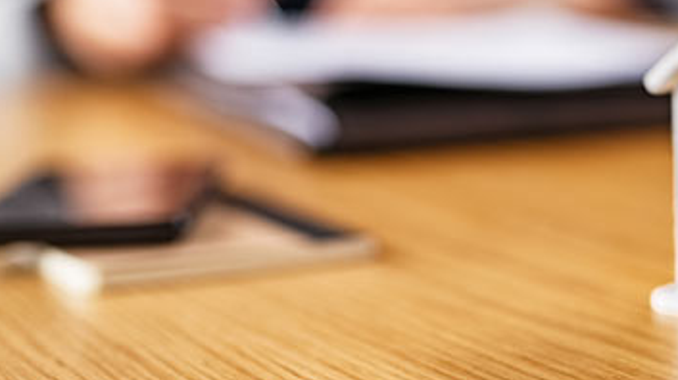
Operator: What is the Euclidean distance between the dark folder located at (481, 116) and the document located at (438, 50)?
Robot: about 8.8 cm
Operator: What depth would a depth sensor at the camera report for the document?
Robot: about 106.4 cm
